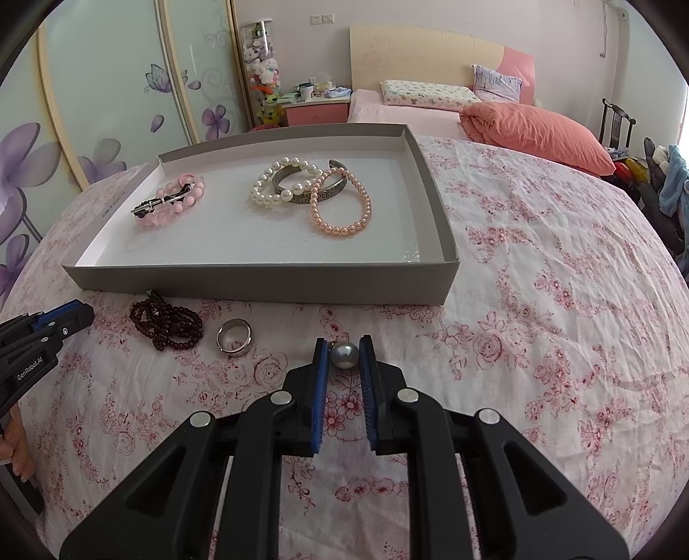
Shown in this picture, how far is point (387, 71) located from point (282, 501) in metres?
2.180

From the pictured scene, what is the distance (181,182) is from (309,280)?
226mm

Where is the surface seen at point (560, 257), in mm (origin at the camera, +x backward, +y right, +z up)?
(-161, 175, 18)

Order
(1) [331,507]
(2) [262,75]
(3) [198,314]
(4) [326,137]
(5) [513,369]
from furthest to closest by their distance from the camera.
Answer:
(2) [262,75], (4) [326,137], (3) [198,314], (5) [513,369], (1) [331,507]

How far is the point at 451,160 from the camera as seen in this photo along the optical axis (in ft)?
0.846

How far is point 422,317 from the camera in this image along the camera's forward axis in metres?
0.139

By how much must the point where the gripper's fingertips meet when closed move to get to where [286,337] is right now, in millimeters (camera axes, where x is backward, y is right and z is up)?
(-7, -32, 6)

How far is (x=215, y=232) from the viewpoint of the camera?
195mm

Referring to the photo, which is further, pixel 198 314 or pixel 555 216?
pixel 555 216

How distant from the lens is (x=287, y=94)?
5.355 ft

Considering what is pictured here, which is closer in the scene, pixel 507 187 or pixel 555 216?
pixel 555 216

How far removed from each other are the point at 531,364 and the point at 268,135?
0.320m

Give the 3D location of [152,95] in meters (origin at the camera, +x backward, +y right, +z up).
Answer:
(-0.822, -0.962, 0.927)

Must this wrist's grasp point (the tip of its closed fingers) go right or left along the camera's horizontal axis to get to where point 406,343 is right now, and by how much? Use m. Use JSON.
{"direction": "right", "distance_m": 0.030}

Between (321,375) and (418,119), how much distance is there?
1.449m

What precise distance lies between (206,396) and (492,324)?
15.9cm

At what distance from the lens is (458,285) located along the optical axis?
15.1 centimetres

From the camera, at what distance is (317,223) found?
184 mm

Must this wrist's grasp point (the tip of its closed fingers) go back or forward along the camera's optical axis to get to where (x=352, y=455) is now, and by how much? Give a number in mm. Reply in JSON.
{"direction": "back", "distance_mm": 33}

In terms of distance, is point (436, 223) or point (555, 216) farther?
point (555, 216)

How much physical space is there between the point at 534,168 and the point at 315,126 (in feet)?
0.933

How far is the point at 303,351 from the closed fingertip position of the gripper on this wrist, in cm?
2.2

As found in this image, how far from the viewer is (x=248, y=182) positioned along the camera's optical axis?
0.240 meters

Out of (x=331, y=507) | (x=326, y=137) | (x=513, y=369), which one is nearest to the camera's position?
(x=331, y=507)

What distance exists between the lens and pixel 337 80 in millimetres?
1632

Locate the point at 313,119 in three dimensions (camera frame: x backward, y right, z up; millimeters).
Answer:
(-1615, -212, 1125)

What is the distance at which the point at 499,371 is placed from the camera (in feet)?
0.374
